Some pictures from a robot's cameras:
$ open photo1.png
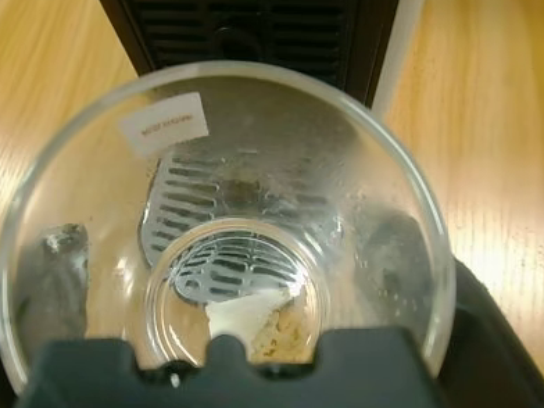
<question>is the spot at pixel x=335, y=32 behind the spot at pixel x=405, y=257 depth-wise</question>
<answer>Yes</answer>
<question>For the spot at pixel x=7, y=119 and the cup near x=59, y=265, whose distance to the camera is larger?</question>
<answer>The spot at pixel x=7, y=119</answer>
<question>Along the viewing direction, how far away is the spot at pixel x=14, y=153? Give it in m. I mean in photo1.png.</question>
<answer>Approximately 0.232 m</answer>
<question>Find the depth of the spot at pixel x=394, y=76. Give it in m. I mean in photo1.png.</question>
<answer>Approximately 0.169 m</answer>
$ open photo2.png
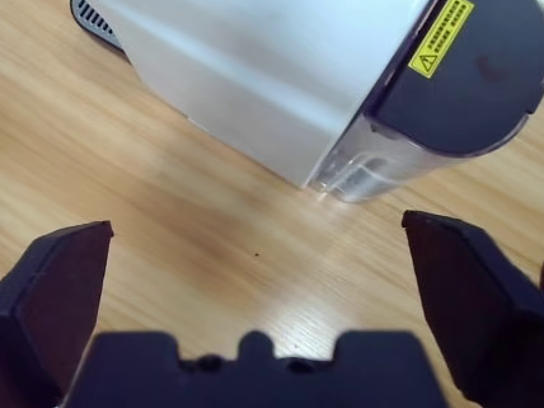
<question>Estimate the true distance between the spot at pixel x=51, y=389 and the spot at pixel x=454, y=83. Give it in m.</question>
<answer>Approximately 0.205 m</answer>
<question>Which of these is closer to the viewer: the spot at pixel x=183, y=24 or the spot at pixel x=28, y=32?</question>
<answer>The spot at pixel x=183, y=24</answer>
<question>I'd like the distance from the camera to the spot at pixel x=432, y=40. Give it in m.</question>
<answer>Approximately 0.196 m</answer>
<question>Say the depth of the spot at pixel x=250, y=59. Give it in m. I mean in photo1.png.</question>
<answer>Approximately 0.143 m</answer>
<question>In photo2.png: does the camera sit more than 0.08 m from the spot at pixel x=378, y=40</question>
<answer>Yes</answer>
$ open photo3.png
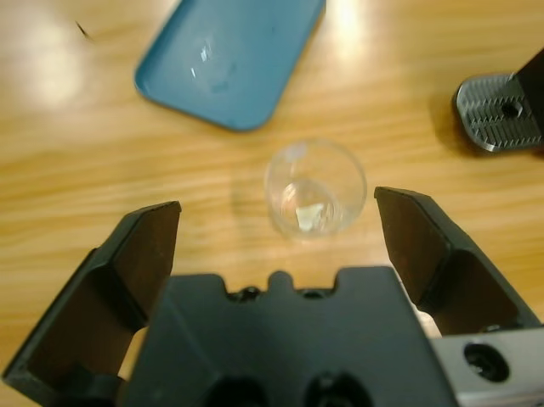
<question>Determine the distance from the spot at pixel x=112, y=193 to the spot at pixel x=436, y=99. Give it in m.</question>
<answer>Approximately 0.370 m</answer>
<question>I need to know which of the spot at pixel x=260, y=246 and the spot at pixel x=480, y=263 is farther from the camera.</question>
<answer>The spot at pixel x=260, y=246</answer>
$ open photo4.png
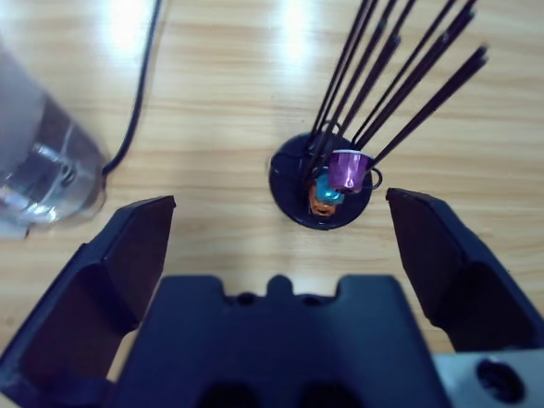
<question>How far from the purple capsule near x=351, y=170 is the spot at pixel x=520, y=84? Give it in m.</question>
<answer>Approximately 0.355 m</answer>
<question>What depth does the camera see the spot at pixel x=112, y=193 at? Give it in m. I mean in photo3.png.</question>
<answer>Approximately 0.273 m</answer>
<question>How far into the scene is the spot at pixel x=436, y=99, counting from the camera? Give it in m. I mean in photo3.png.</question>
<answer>Approximately 0.277 m</answer>
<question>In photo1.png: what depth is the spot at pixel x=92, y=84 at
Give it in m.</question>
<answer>Approximately 0.249 m</answer>
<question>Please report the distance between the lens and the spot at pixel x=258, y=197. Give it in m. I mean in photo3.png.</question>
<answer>Approximately 0.265 m</answer>
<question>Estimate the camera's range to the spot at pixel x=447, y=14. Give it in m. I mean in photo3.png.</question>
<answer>Approximately 0.300 m</answer>
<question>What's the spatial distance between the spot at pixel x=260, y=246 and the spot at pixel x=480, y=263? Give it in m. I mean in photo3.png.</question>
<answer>Approximately 0.201 m</answer>
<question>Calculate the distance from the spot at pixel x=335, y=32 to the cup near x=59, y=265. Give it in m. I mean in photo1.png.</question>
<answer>Approximately 0.101 m</answer>
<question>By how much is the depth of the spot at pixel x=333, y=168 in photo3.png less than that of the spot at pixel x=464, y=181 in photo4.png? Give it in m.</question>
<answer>0.044 m</answer>
